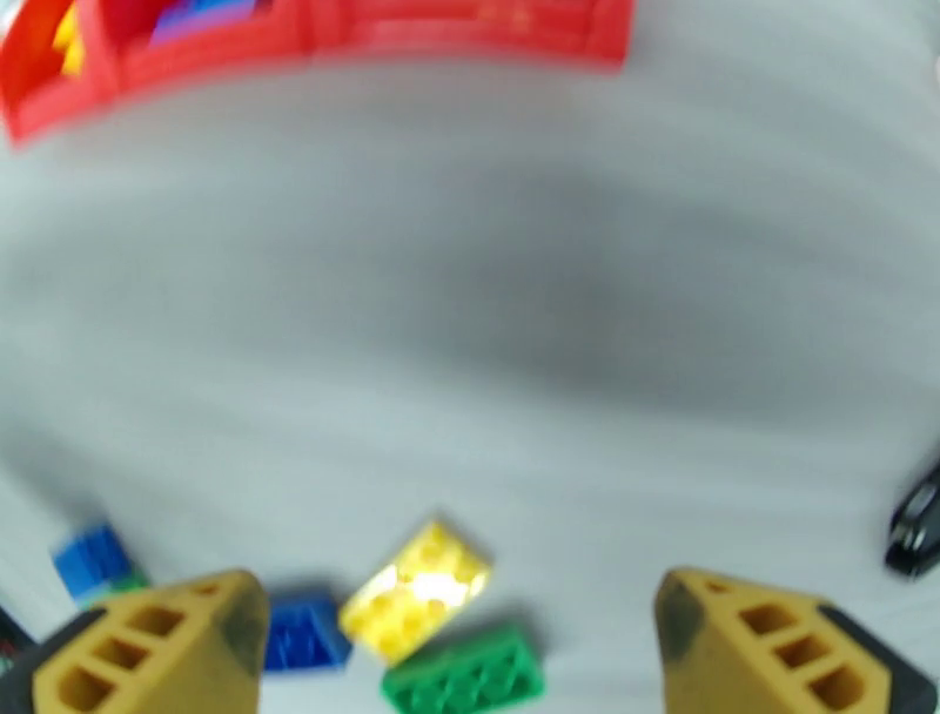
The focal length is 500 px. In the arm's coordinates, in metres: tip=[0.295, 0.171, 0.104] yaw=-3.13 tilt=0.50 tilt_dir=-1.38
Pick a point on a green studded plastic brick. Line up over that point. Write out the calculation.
Green studded plastic brick: pixel (488, 673)
Going straight down, the gripper lands at: (498, 491)
Offset right in the picture ≈ -0.002 m
Offset up in the picture ≈ -0.075 m
Picture right, in the arm's axes = (cos(yaw), sin(yaw)) = (cos(-3.13), sin(-3.13)) = (-1.000, -0.012)
Picture up, in the arm's axes = (-sin(yaw), cos(yaw)) = (0.012, -1.000)
Move = offset right × picture right + offset up × picture up = -0.002 × (-1.000, -0.012) + (-0.075) × (0.012, -1.000) = (0.001, 0.075) m
New position = tip + move = (0.295, 0.171) + (0.001, 0.075) = (0.296, 0.246) m
Length of the move = √(0.001² + 0.075²) = 0.075 m
Lined up before moving (within 0.02 m)? 0.075 ≥ 0.02, so no
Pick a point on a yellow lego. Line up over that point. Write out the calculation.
Yellow lego: pixel (435, 576)
Going straight down, the gripper lands at: (498, 491)
Offset right in the picture ≈ -0.023 m
Offset up in the picture ≈ -0.033 m
Picture right, in the arm's axes = (cos(yaw), sin(yaw)) = (cos(-3.13), sin(-3.13)) = (-1.000, -0.012)
Picture up, in the arm's axes = (-sin(yaw), cos(yaw)) = (0.012, -1.000)
Move = offset right × picture right + offset up × picture up = -0.023 × (-1.000, -0.012) + (-0.033) × (0.012, -1.000) = (0.023, 0.033) m
New position = tip + move = (0.295, 0.171) + (0.023, 0.033) = (0.318, 0.204) m
Length of the move = √(0.023² + 0.033²) = 0.040 m
Lined up before moving (within 0.02 m)? 0.040 ≥ 0.02, so no
